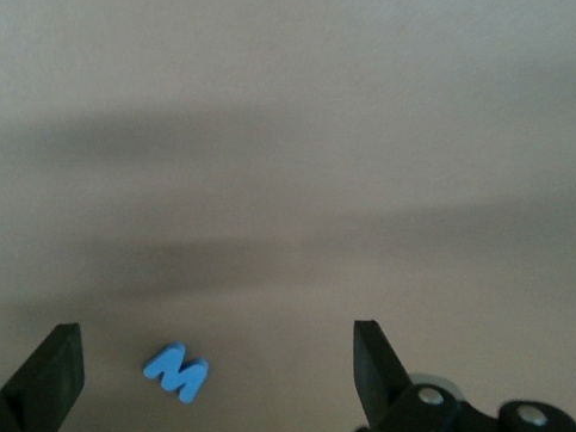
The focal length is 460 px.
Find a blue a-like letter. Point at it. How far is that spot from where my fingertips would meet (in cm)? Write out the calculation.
Where the fingertips would meet: at (219, 328), depth ≈ 16.4 cm
Blue a-like letter: at (187, 380), depth ≈ 30.4 cm
Ahead = object depth - fingertip depth = 30.4 - 16.4 = 14.0 cm
Right of the fingertips ≈ -3.0 cm
Down from the fingertips ≈ 8.5 cm
Total distance = √(ahead² + right² + down²) = √(14.0² + (-3.0)² + 8.5²) = 16.7 cm
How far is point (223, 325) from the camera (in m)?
0.304
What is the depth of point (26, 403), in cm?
11.3
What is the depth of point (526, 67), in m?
0.255
